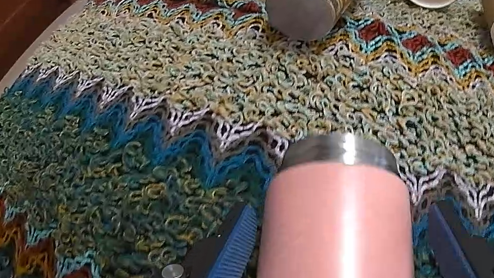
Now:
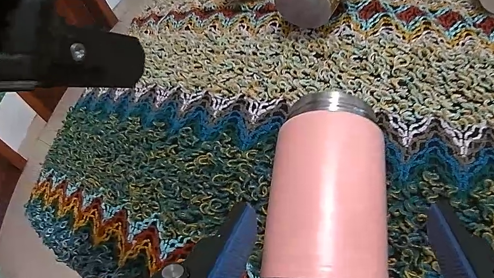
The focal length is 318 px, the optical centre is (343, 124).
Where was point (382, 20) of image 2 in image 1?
[385, 44]
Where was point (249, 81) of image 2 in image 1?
[220, 95]
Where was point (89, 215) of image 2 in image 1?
[10, 234]
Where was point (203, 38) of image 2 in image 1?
[168, 30]
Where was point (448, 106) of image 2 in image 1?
[461, 158]
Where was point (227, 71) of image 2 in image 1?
[193, 76]
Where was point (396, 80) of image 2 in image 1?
[403, 121]
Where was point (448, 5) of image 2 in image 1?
[456, 40]
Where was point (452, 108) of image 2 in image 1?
[466, 162]
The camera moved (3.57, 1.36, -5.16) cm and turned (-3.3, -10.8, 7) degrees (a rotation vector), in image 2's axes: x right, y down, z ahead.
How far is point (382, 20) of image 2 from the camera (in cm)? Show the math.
Match in image 1: (385, 44)
Lens distortion: small
Corrected for the turn = (385, 44) rotated by (3.3, 10.8, -7) degrees = (437, 12)
Parallax in x = 437 − 382 = 55 px
Pixels from centre = 437 − 343 = 94 px
Depth = (focal length × move right − pixels from centre × move ahead) ÷ parallax = (318 × 3.57 − 94 × (-5.16)) ÷ 55 = (1135.26 − (-485.04)) ÷ 55 = 1620.3 ÷ 55 = 29.5 cm
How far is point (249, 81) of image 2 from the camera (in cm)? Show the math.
Match in image 1: (220, 95)
Lens distortion: too large to triangulate
Depth ≈ 27.3 cm
